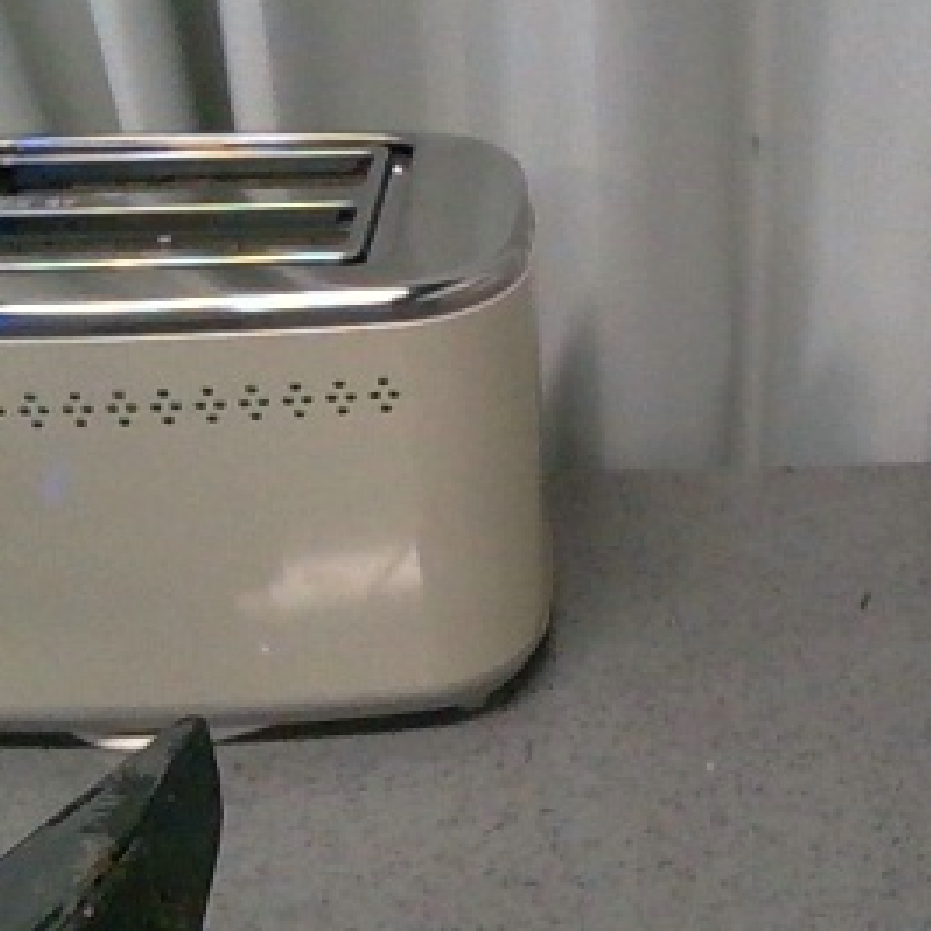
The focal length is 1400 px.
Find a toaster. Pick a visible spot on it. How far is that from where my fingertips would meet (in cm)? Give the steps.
Where the fingertips would meet: at (759, 757), depth ~ 10.0 cm
Toaster: at (162, 418), depth ~ 43.3 cm
Ahead = object depth - fingertip depth = 43.3 - 10.0 = 33.3 cm
Right of the fingertips ~ -15.9 cm
Down from the fingertips ~ -3.0 cm
Distance = sqrt(ahead**2 + right**2 + down**2) = sqrt(33.3**2 + (-15.9)**2 + (-3.0)**2) = 37.0 cm
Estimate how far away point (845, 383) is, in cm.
69.1
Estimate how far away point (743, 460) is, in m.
0.736
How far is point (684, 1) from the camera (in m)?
0.597
